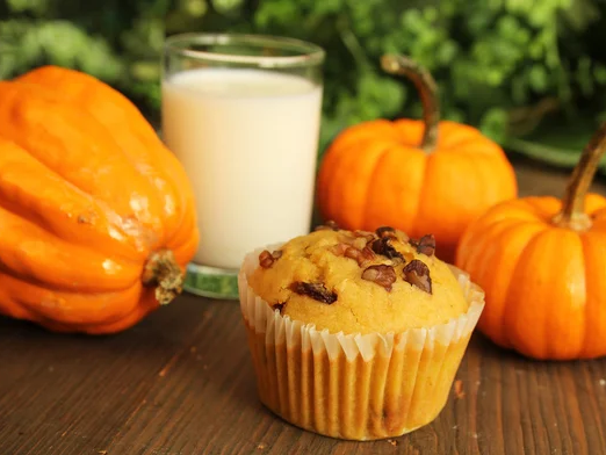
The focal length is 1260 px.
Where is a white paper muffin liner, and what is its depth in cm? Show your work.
Position in the image: (354, 367)
Endpoints: (252, 360), (454, 374)
Apparent size = sqrt((454 - 252)^2 + (374 - 360)^2) = 202 px
Physical size: about 6.3 cm
Depth = focal length * physical size / apparent size = 1260 * 6.3 / 202 = 39.3 cm
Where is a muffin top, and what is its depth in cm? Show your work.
Position in the image: (359, 281)
Endpoints: (247, 276), (461, 290)
Apparent size = sqrt((461 - 247)^2 + (290 - 276)^2) = 214 px
Physical size: about 6.7 cm
Depth = focal length * physical size / apparent size = 1260 * 6.7 / 214 = 39.4 cm
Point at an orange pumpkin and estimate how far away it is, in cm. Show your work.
Position in the image: (412, 172)
Endpoints: (319, 170), (514, 174)
Apparent size = sqrt((514 - 319)^2 + (174 - 170)^2) = 195 px
Physical size: about 7.8 cm
Depth = focal length * physical size / apparent size = 1260 * 7.8 / 195 = 50.4 cm
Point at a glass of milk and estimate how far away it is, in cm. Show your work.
Position in the image: (243, 143)
Endpoints: (236, 296), (243, 36)
Apparent size = sqrt((243 - 236)^2 + (296 - 36)^2) = 260 px
Physical size: about 9.8 cm
Depth = focal length * physical size / apparent size = 1260 * 9.8 / 260 = 47.5 cm
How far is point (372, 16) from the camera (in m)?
0.641
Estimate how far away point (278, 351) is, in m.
0.394
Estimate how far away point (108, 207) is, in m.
0.416
